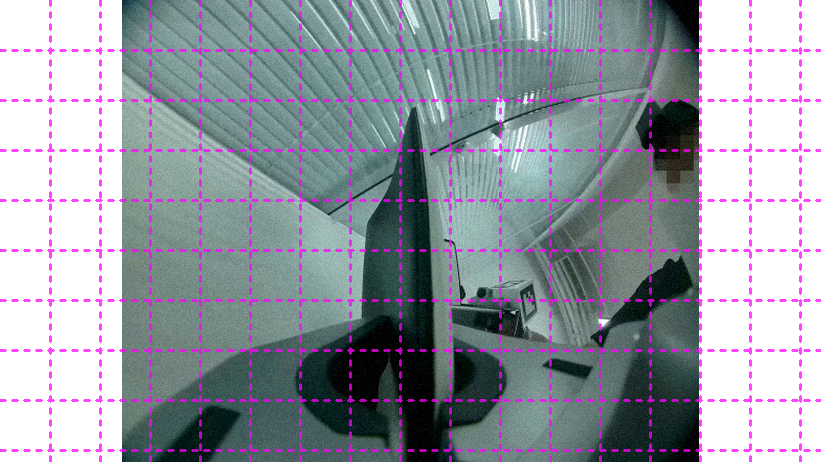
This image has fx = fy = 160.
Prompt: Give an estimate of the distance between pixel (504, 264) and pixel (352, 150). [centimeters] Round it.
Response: 395 cm

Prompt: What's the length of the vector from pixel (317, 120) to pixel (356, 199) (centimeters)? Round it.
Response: 20 cm

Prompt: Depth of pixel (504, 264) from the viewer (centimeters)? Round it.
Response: 335 cm

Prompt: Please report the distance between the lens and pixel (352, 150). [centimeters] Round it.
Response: 27 cm

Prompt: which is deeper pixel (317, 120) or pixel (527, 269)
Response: pixel (527, 269)

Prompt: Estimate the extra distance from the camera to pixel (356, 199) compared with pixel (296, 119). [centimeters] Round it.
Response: 19 cm

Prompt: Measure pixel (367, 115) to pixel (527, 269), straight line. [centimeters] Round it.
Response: 427 cm

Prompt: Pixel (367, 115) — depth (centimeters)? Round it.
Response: 23 cm

